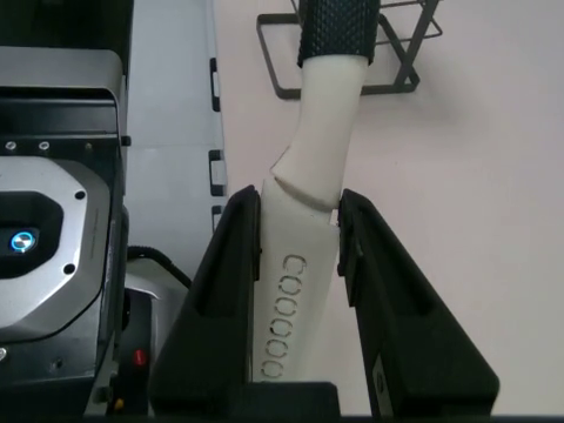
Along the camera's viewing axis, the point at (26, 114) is 13.0 in out.
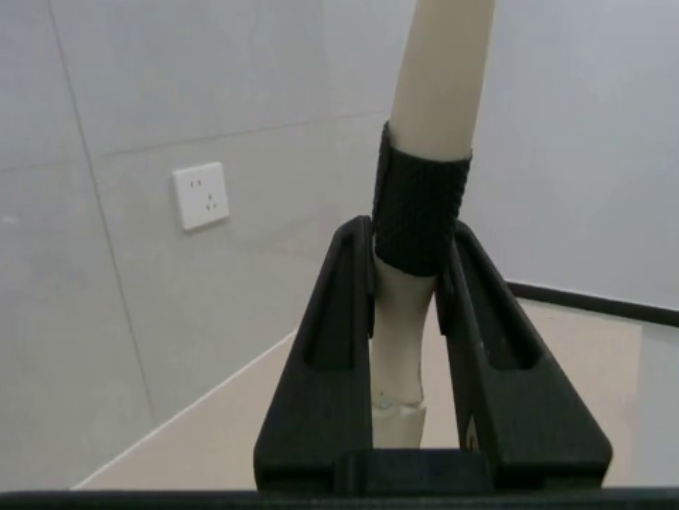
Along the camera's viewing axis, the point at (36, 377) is 19.3 in out.
